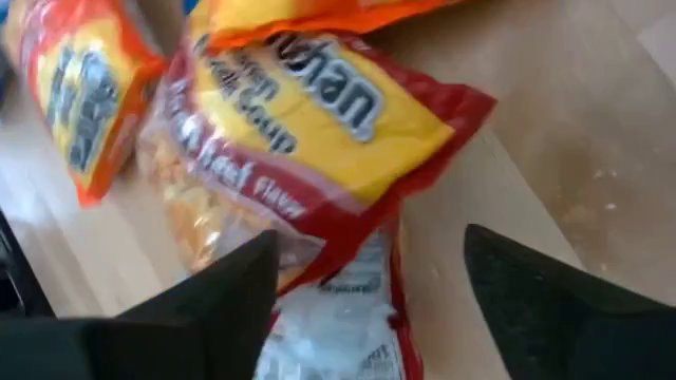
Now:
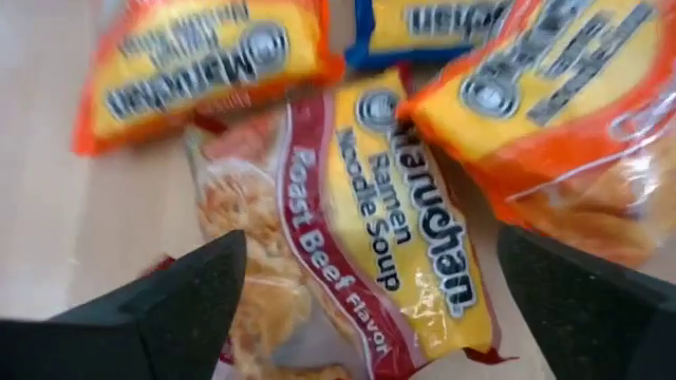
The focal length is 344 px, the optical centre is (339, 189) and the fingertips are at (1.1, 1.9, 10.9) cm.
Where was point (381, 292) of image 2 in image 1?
[283, 160]
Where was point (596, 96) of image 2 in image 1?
out of view
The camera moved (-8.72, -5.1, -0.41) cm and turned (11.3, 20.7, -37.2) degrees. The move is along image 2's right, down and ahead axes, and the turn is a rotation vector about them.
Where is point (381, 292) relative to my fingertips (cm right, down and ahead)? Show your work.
Same point in image 1: (283, 160)
Lens distortion: small
With the camera's turn undone = (283, 160) rotated by (-11.3, -20.7, 37.2) degrees = (163, 151)
Shift in x = 163 − 381 = -218 px
Pixels from centre = 163 − 339 = -176 px
Depth = (focal length × move right − pixels from centre × move ahead) ÷ shift = (344 × (-8.72) − (-176) × (-0.41)) ÷ (-218) = (-2999.68 − 72.16) ÷ (-218) = -3071.84 ÷ (-218) = 14.1 cm
Right of the camera = (x − centre x) × depth ÷ focal length = (381 − 339) × 14.1 ÷ 344 = 1.7 cm
Down from the camera = (y − centre y) × depth ÷ focal length = (292 − 189) × 14.1 ÷ 344 = 4.2 cm
Offset = (right, down, depth) − fingertips = (1.7, 4.2, 14.1) − (1.1, 1.9, 10.9) = (0.6, 2.3, 3.2) cm
Between the fingers? no
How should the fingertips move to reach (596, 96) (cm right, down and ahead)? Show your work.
Same point in image 1: out of view, so can't triangulate
Depth by eye ≈ 13.1 cm
Right of the camera = (x − centre x) × depth ÷ focal length = (596 − 339) × 13.1 ÷ 344 = 9.8 cm
Down from the camera = (y − centre y) × depth ÷ focal length = (96 − 189) × 13.1 ÷ 344 = -3.5 cm
Offset = (right, down, depth) − fingertips = (9.8, -3.5, 13.1) − (1.1, 1.9, 10.9) = (8.7, -5.4, 2.2) cm
Between the fingers? no
